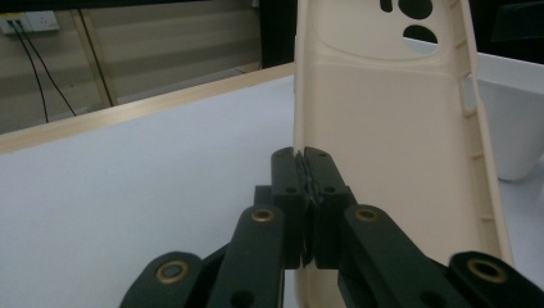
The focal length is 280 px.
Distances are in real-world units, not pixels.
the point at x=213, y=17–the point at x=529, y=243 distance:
164.3 cm
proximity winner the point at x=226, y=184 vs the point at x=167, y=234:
The point at x=167, y=234
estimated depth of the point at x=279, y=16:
128.5 cm
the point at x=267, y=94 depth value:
43.8 cm
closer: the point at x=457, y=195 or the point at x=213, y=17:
The point at x=457, y=195
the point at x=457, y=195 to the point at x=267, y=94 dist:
36.0 cm
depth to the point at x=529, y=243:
22.7 cm
